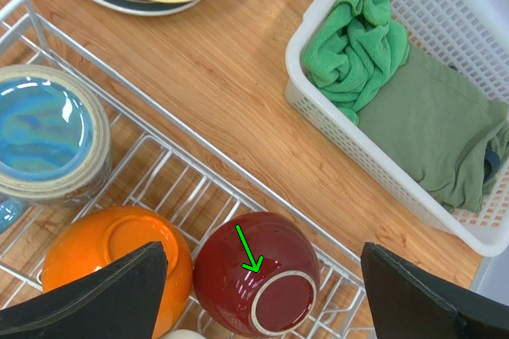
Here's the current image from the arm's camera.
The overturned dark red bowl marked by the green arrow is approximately 0.11m in width.
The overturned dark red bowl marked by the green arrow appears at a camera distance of 0.30m.
